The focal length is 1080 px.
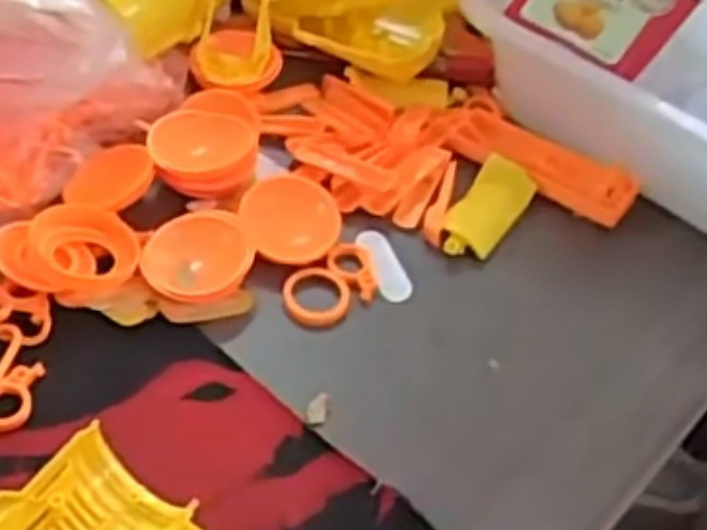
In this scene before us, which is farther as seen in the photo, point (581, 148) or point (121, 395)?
point (581, 148)

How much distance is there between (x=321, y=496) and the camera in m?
0.496

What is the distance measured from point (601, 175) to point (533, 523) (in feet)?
0.759

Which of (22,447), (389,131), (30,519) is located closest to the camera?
(30,519)

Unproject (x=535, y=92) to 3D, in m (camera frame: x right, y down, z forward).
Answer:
(0.105, -0.101, 0.632)

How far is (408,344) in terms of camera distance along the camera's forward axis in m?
0.567

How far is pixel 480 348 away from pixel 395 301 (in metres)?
0.051

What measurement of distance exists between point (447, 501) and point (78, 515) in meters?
0.163

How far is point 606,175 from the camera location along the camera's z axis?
644 millimetres

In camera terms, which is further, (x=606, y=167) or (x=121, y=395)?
(x=606, y=167)

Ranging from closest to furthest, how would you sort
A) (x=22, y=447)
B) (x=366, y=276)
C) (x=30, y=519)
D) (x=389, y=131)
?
(x=30, y=519)
(x=22, y=447)
(x=366, y=276)
(x=389, y=131)

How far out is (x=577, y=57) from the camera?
0.602 metres

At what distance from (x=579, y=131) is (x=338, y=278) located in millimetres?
170

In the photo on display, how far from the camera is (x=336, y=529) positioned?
490 millimetres

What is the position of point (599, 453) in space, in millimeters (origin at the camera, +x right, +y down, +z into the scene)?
(117, 89, 533)

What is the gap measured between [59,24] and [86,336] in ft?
0.515

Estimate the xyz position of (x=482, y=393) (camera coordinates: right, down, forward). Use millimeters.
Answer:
(64, 64, 553)

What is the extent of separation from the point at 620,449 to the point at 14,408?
291 mm

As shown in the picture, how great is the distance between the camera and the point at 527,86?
24.93 inches

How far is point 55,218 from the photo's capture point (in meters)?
0.573

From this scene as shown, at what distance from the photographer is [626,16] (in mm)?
599

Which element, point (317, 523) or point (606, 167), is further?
point (606, 167)

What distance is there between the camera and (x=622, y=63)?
0.594 m
